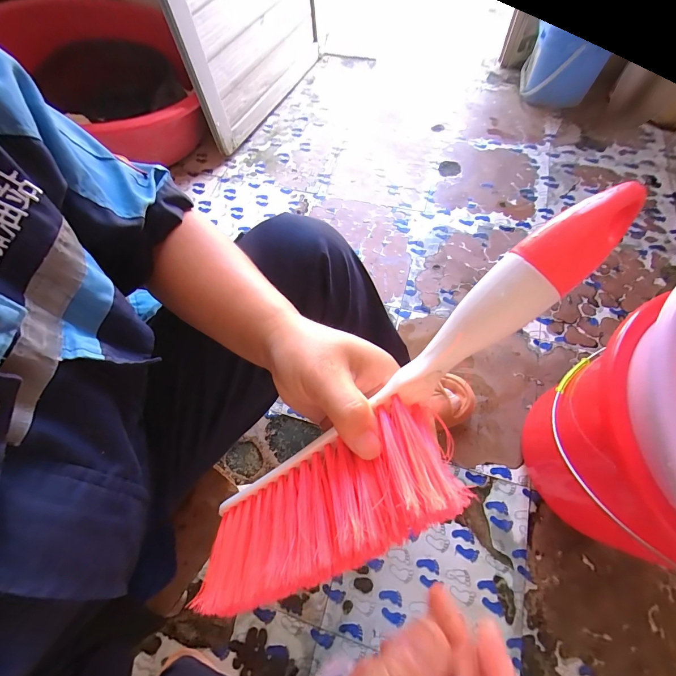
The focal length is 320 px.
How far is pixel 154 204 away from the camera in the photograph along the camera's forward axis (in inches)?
9.76

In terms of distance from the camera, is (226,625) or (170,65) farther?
(170,65)

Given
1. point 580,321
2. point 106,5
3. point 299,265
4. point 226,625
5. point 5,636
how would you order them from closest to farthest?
point 5,636, point 299,265, point 226,625, point 580,321, point 106,5

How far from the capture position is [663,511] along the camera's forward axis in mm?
304

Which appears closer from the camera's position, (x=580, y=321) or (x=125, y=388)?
(x=125, y=388)

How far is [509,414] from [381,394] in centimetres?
59.6

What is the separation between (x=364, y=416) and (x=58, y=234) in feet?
0.628

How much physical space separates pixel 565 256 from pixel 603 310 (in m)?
0.789

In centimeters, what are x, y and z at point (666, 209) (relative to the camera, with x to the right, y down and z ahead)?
(92.2, -36.1, 91.0)

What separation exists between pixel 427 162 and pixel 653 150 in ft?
2.340

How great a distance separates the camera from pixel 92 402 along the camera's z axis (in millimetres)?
186

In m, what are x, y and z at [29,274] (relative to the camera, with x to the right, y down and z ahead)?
(-0.163, -0.033, 0.171)

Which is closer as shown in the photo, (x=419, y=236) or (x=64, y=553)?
(x=64, y=553)

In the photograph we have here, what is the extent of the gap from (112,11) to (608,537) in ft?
6.033

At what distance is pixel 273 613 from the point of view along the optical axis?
1.738 feet

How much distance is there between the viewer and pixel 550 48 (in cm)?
112.2

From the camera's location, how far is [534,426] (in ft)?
1.963

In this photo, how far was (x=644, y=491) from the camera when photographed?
12.58 inches

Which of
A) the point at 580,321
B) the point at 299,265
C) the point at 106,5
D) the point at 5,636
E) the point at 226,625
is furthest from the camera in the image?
the point at 106,5

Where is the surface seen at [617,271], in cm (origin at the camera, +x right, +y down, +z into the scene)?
(69.0, -16.4, 80.0)

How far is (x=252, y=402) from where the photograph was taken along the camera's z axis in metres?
0.381

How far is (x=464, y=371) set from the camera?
687 millimetres

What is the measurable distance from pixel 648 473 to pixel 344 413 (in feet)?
1.152
